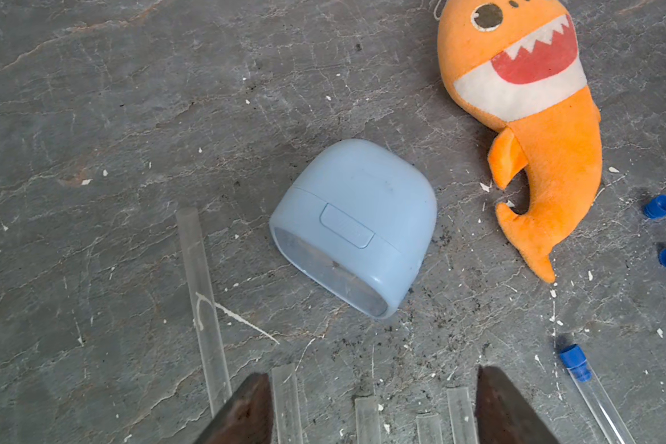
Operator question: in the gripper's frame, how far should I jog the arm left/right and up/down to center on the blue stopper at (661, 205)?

right 246 millimetres and down 79 millimetres

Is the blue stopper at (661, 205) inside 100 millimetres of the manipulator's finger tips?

no

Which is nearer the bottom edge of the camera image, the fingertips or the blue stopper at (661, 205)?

the fingertips

